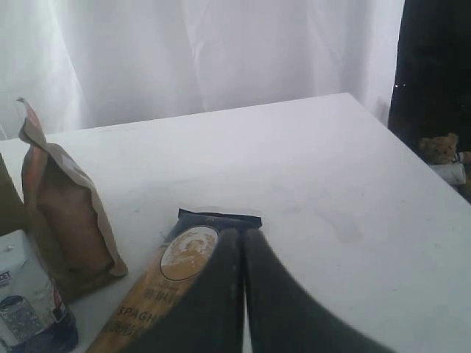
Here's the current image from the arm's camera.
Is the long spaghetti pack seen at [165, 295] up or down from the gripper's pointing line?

down

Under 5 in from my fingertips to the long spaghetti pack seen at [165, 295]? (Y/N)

N

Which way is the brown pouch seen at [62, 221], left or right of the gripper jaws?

left

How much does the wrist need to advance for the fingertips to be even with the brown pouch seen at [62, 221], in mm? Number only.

177

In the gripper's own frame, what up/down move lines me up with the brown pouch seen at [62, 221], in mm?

85 down

